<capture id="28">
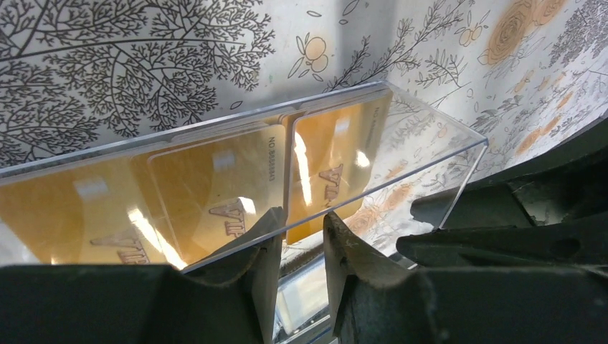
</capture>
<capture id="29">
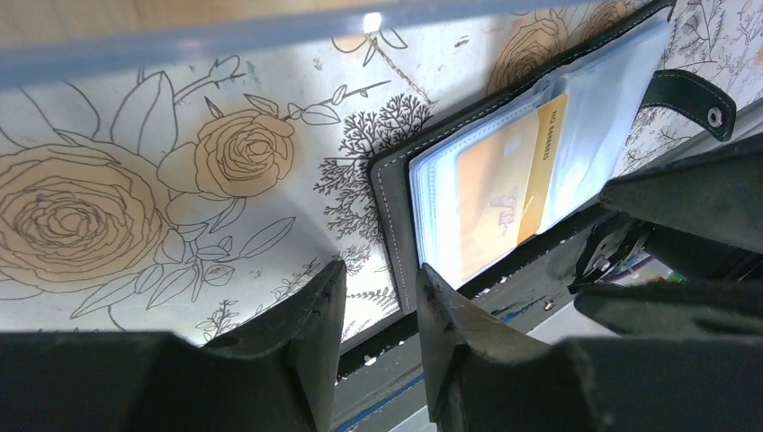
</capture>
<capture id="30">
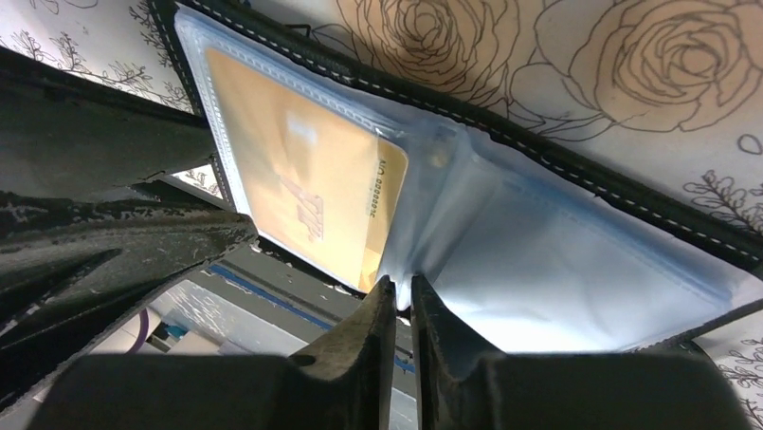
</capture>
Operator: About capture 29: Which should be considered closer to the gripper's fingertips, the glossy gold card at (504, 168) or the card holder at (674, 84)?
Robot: The glossy gold card
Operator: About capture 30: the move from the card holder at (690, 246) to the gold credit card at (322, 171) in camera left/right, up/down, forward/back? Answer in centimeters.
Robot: 8.1 cm left; 1.9 cm up; 2.7 cm forward
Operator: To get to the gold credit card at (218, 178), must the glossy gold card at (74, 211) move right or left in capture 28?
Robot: Right
